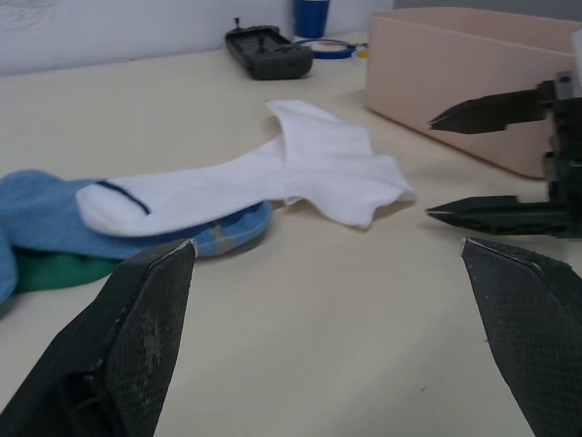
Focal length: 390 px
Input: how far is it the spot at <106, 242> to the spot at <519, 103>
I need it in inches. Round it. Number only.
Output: 11
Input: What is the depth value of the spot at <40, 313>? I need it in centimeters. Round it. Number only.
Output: 19
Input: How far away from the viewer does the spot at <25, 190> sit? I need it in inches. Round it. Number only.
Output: 10
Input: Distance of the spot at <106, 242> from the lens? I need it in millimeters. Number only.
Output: 217
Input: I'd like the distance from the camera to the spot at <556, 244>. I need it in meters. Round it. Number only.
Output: 0.25
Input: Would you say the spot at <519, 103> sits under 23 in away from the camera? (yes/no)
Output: yes
